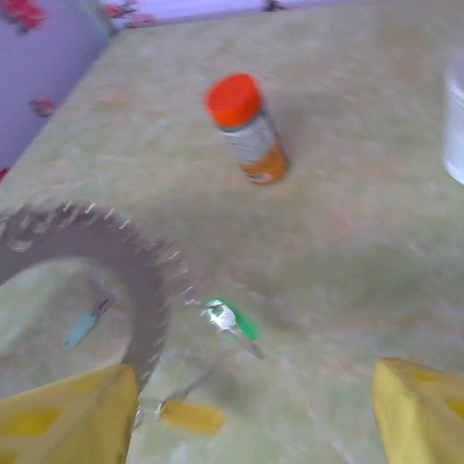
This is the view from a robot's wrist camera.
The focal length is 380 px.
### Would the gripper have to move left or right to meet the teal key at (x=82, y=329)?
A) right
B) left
B

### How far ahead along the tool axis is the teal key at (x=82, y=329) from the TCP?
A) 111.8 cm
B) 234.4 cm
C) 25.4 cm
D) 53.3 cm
C

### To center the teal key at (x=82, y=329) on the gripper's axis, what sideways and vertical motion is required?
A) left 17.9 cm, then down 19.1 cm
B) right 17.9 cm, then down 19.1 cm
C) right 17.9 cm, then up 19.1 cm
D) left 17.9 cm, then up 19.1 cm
A

